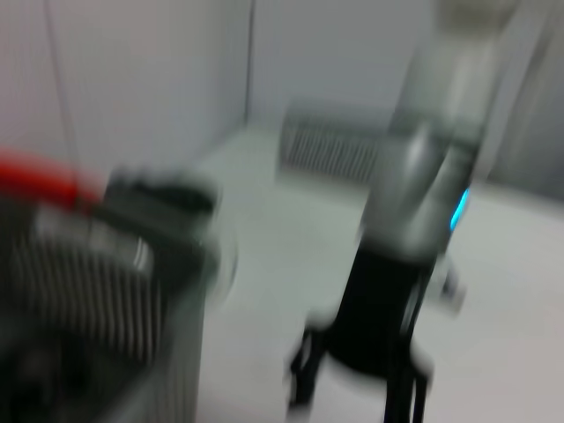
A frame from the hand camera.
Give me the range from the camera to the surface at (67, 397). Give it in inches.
17.2 inches or so.

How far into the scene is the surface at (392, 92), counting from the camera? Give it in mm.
The depth is 794 millimetres.

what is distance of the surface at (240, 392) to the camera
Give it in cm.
Approximately 47.6 centimetres.

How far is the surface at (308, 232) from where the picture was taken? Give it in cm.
That's 68.5 centimetres.

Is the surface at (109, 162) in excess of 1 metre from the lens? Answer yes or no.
no

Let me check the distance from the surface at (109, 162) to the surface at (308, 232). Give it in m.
Just about 0.255 metres.

